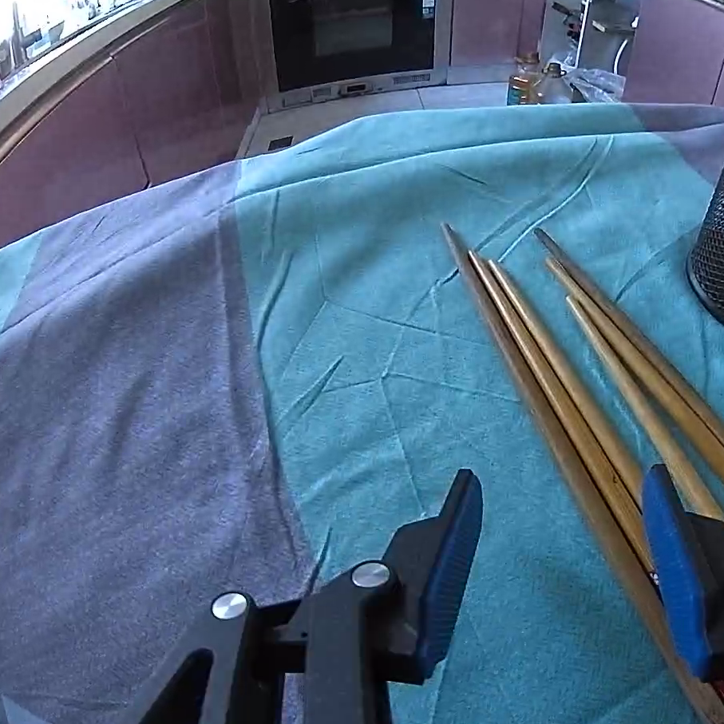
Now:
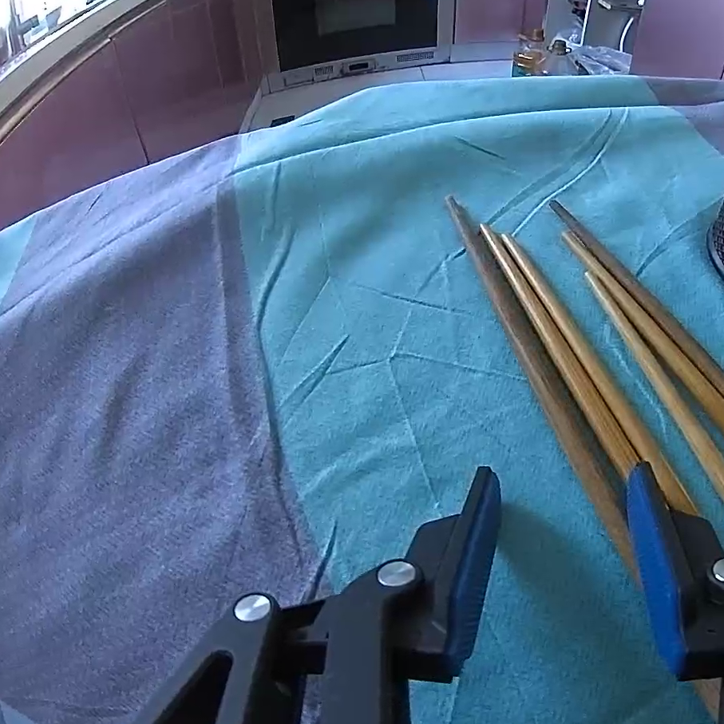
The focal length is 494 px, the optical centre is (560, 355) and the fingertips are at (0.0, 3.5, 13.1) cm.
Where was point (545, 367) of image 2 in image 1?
[529, 386]
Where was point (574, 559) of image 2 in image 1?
[551, 564]
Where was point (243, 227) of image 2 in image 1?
[243, 251]
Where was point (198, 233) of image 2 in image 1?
[201, 257]
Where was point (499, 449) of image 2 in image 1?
[483, 462]
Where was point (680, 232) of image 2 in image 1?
[660, 256]
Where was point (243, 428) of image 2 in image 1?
[245, 441]
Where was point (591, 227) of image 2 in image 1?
[573, 253]
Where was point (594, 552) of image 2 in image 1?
[571, 558]
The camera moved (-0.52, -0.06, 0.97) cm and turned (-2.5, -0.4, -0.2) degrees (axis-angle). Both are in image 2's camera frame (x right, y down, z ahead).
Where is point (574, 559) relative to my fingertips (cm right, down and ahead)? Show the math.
Same point in image 1: (551, 564)
Lens distortion: too large to triangulate
Estimated depth: about 11.8 cm
Right of the camera: about 0.3 cm
Down from the camera: about 5.2 cm
Offset = (right, down, depth) - fingertips = (0.3, 5.2, 11.8) - (0.0, 3.5, 13.1) = (0.3, 1.7, -1.3) cm
Between the fingers? maybe
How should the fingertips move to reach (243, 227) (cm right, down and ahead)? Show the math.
Same point in image 1: (243, 251)
Lens distortion: too large to triangulate
Estimated depth: about 16.4 cm
Right of the camera: about -12.8 cm
Down from the camera: about -5.2 cm
Offset = (right, down, depth) - fingertips = (-12.8, -5.2, 16.4) - (0.0, 3.5, 13.1) = (-12.8, -8.7, 3.3) cm
Between the fingers? no
